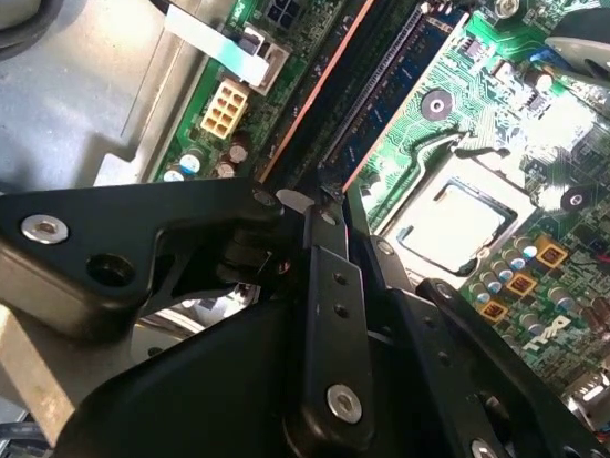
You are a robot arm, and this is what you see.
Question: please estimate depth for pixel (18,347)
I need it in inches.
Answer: approx. 2.6 in

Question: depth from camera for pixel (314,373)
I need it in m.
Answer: approx. 0.066 m

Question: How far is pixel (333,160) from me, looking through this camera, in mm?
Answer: approx. 162 mm

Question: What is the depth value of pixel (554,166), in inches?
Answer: approx. 6.8 in

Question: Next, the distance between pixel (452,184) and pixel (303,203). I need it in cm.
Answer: approx. 7.4 cm

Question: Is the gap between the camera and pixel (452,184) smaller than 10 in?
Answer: yes

